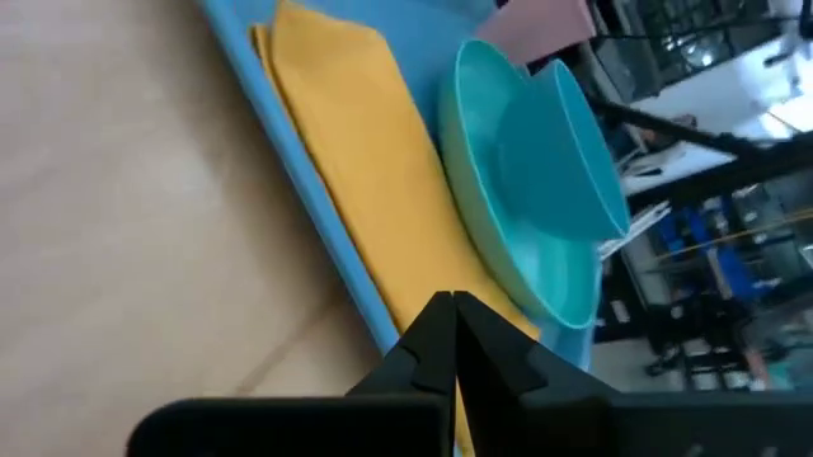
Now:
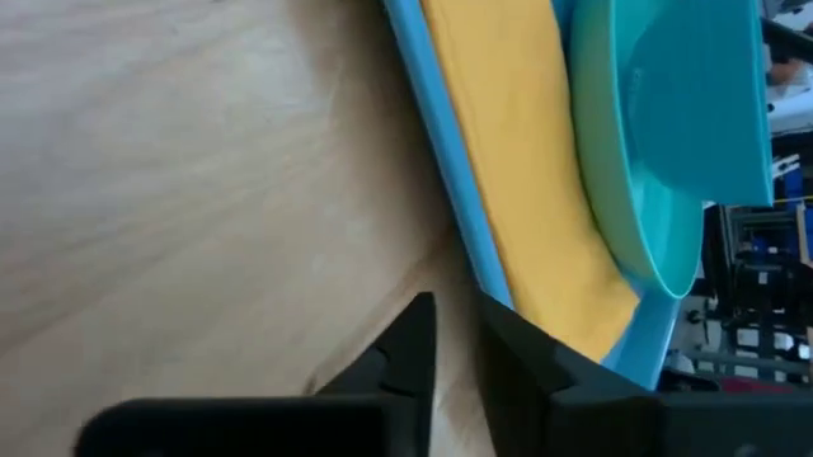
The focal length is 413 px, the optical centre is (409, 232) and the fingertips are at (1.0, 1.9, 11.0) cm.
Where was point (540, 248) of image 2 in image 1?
[429, 286]
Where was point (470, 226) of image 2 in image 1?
[351, 272]
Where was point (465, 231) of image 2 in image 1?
[347, 278]
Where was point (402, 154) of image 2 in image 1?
[290, 222]
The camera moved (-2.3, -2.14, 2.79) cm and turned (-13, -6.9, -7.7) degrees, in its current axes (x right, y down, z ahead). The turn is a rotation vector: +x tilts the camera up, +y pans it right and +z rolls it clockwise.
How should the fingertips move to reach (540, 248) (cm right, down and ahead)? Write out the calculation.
Same point in image 1: (429, 286)
Lens distortion: small
Corrected for the turn = (429, 286) rotated by (13, 6.9, 7.7) degrees = (478, 198)
Disparity in x = 478 - 540 = -62 px
Pixels from centre = 478 - 409 = 69 px
Depth = (focal length * move right - pixels from centre * move ahead) / disparity = (413 * (-2.3) - 69 * 2.79) / (-62) = (-949.9 - 192.51) / (-62) = -1142.41 / (-62) = 18.4 cm
Right of the camera = (x - centre x) * depth / focal length = (540 - 409) * 18.4 / 413 = 5.8 cm
Down from the camera = (y - centre y) * depth / focal length = (248 - 232) * 18.4 / 413 = 0.7 cm
Offset = (right, down, depth) - fingertips = (5.8, 0.7, 18.4) - (1.0, 1.9, 11.0) = (4.8, -1.2, 7.4) cm
Would the fingertips close on that exact spot? no
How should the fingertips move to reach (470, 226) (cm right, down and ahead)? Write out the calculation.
Same point in image 1: (351, 272)
Lens distortion: small
Corrected for the turn = (351, 272) rotated by (13, 6.9, 7.7) degrees = (403, 173)
Disparity in x = 403 - 470 = -67 px
Pixels from centre = 403 - 409 = -6 px
Depth = (focal length * move right - pixels from centre * move ahead) / disparity = (413 * (-2.3) - (-6) * 2.79) / (-67) = (-949.9 - (-16.74)) / (-67) = -933.16 / (-67) = 13.9 cm
Right of the camera = (x - centre x) * depth / focal length = (470 - 409) * 13.9 / 413 = 2.1 cm
Down from the camera = (y - centre y) * depth / focal length = (226 - 232) * 13.9 / 413 = -0.2 cm
Offset = (right, down, depth) - fingertips = (2.1, -0.2, 13.9) - (1.0, 1.9, 11.0) = (1.1, -2.1, 2.9) cm
Would the fingertips close on that exact spot? no
